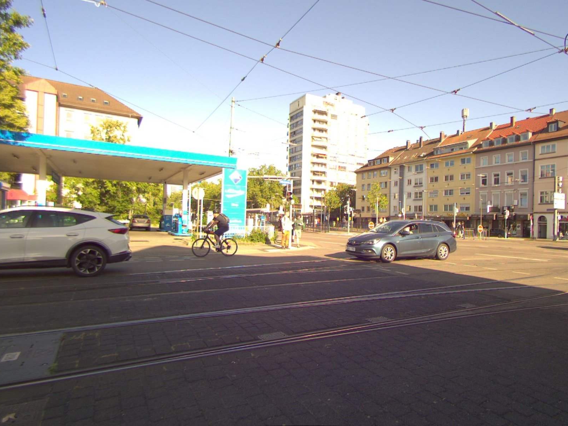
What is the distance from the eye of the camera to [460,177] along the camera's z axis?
6316 cm

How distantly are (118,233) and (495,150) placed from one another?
64.0 meters

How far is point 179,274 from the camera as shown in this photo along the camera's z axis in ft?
26.4

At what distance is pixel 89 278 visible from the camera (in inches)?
300

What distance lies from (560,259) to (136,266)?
49.5 feet

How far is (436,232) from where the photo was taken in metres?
12.9

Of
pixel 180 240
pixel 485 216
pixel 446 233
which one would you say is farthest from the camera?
pixel 485 216

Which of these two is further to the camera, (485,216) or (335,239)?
(485,216)

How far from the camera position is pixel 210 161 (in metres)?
23.0

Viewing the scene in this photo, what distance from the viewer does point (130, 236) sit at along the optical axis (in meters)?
8.44

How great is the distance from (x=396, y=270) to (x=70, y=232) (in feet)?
25.7

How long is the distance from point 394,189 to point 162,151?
6497 cm

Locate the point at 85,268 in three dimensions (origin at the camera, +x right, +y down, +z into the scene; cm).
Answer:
(-491, 132, 898)

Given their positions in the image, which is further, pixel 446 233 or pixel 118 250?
pixel 446 233

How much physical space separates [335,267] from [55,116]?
59696 mm

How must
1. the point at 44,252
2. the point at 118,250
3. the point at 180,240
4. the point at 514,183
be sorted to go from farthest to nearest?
the point at 514,183
the point at 180,240
the point at 118,250
the point at 44,252

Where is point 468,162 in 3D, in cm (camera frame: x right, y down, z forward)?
(3362, -877, 6178)

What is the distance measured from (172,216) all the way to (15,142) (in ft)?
33.5

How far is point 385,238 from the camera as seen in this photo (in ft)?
39.1

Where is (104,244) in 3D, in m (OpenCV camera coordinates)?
(-4.15, 0.71, 8.37)

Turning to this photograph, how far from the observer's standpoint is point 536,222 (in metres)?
52.2

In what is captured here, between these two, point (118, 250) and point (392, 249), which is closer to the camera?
point (118, 250)

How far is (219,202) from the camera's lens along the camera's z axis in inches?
751
